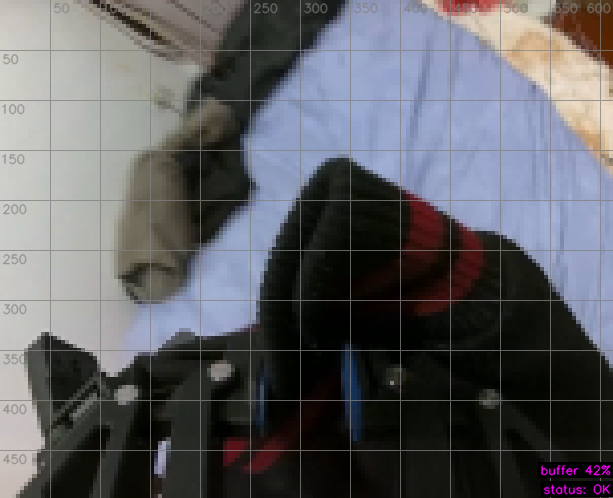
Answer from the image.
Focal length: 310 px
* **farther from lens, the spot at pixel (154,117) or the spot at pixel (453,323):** the spot at pixel (154,117)
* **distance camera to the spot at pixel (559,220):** 188mm
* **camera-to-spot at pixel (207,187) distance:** 540mm
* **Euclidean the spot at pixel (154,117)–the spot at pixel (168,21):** 505mm
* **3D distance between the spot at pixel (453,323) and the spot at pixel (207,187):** 525mm
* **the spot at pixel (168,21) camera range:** 1049mm
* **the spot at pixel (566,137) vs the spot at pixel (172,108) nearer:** the spot at pixel (566,137)
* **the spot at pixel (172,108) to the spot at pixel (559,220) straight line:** 1404mm
